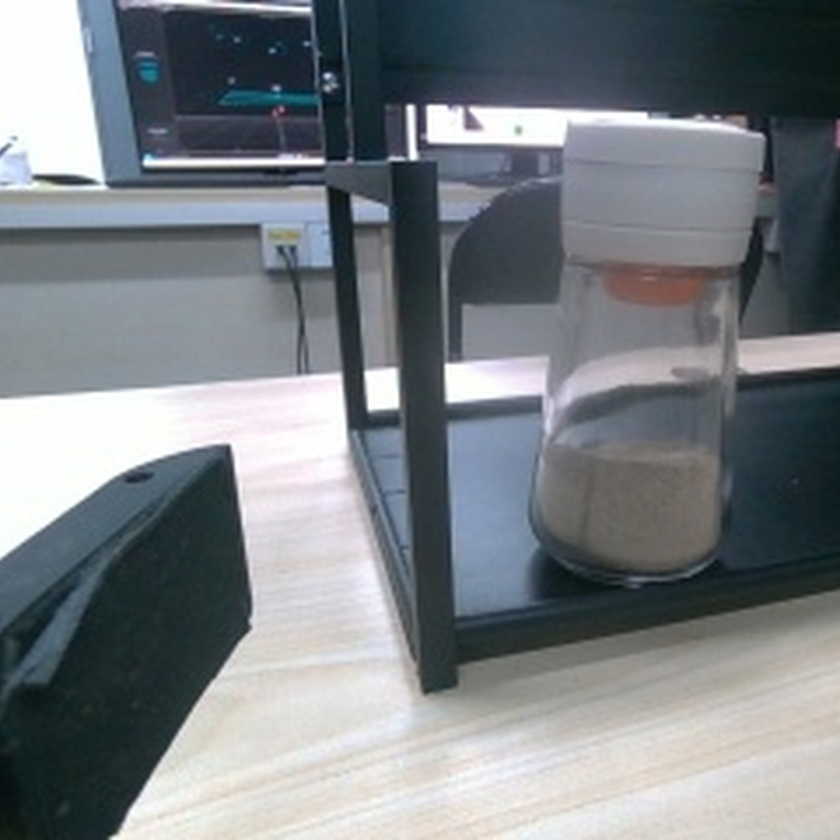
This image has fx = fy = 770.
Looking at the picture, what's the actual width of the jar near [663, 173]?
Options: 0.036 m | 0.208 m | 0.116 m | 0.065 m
0.065 m
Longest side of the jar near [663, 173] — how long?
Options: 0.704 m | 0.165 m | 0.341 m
0.165 m
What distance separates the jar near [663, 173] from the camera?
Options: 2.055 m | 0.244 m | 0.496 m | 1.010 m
0.244 m
